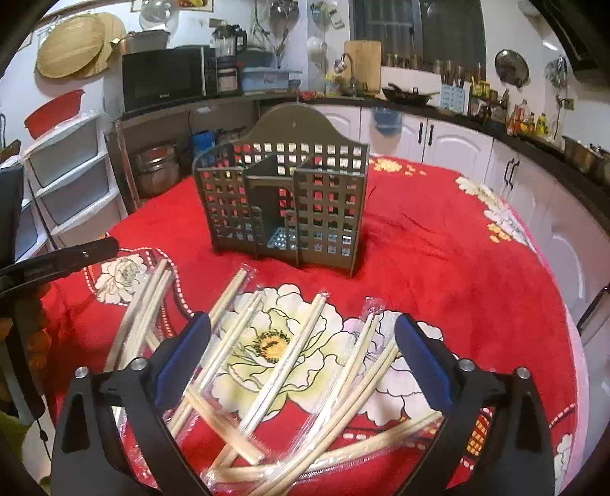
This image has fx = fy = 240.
- What depth would a depth sensor at the camera report for the spot at pixel (232, 366) (m)? No need to be exact. Tell me briefly.
- The spot at pixel (232, 366) sits 0.16 m from the camera.
- Give me the range from the camera to the red floral cloth at pixel (437, 243). In m, please. No need to be exact. Use a full sentence.
- The z-distance from the camera to the red floral cloth at pixel (437, 243) is 0.26 m.
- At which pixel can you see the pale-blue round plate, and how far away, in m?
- No pale-blue round plate in view, so I can't say.
- For the spot at pixel (202, 281) and the spot at pixel (485, 218), which is farther from the camera? Use a full sentence.
- Looking at the spot at pixel (202, 281) and the spot at pixel (485, 218), the one further back is the spot at pixel (485, 218).
